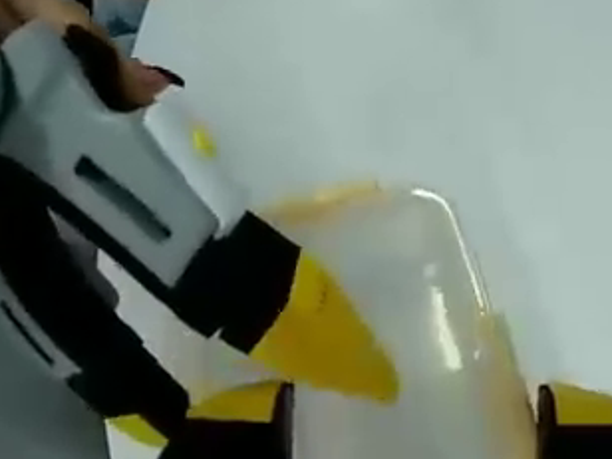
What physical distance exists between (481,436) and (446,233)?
10.4cm

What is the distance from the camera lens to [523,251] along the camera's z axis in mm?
185

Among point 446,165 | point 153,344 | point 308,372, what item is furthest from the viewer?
point 153,344

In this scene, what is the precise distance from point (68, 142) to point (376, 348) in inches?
3.50

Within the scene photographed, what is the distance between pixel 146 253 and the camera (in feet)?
0.278

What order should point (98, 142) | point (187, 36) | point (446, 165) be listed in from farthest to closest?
point (187, 36)
point (446, 165)
point (98, 142)

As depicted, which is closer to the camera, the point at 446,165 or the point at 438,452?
the point at 438,452

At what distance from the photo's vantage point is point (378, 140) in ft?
0.786

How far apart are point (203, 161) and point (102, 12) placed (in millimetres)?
1019

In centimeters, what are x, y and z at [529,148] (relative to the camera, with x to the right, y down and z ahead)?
(12.0, -4.4, 20.1)

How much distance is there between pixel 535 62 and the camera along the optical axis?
21.7 centimetres

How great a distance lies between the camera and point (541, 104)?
0.677ft

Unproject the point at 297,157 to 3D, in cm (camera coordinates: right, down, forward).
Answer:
(-0.6, -4.4, 25.8)

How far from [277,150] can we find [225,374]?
141 millimetres

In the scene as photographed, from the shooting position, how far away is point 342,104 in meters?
0.260

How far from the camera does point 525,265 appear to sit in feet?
0.599

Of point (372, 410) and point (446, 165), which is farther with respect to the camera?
point (446, 165)

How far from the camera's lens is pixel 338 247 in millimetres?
226

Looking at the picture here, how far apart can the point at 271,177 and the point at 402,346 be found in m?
0.129

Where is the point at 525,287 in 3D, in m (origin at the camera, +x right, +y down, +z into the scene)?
(0.103, 0.030, 0.179)

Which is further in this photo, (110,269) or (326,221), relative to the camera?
(110,269)

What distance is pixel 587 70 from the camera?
0.659ft

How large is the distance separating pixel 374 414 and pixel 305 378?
0.351 ft
